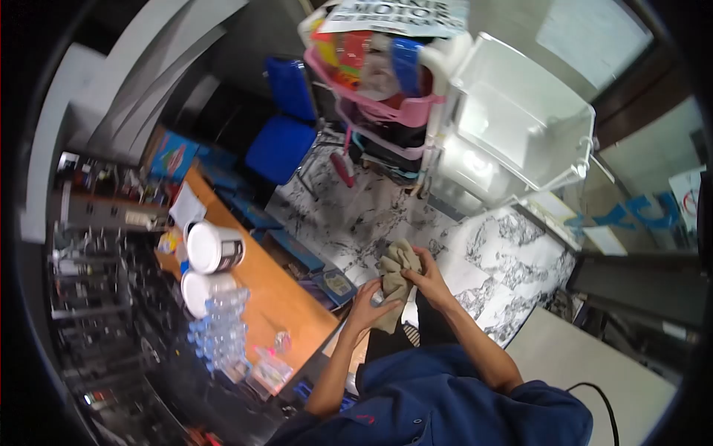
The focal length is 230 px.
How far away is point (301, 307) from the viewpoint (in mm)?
832

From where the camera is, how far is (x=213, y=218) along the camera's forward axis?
3.187 ft

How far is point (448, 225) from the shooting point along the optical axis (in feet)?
4.99

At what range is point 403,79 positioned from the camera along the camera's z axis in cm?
40.2

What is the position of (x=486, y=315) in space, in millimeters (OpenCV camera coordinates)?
(897, 680, 1450)

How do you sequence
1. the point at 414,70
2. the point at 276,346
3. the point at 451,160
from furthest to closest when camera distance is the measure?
the point at 451,160, the point at 276,346, the point at 414,70

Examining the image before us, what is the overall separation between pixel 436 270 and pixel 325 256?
130.4 centimetres

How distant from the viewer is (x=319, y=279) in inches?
51.20

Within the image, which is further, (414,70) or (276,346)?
(276,346)

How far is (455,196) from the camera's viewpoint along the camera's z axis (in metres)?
1.15

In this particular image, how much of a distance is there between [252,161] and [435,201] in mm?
1245

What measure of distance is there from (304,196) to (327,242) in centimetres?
40.5

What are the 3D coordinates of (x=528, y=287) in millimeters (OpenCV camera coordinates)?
(1272, 491, 1428)

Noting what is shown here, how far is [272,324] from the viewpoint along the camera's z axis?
87.5cm

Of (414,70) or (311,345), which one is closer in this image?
(414,70)

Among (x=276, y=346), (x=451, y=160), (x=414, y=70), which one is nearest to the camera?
(x=414, y=70)

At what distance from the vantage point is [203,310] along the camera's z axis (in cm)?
72.9

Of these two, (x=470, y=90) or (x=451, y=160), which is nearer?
(x=470, y=90)

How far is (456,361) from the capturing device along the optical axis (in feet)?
1.64

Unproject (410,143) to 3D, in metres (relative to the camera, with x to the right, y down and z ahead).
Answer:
(0.162, -0.302, 0.801)

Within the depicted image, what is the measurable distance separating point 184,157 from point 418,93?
176.6 centimetres

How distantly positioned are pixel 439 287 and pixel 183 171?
1854mm

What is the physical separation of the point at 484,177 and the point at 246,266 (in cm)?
106.9
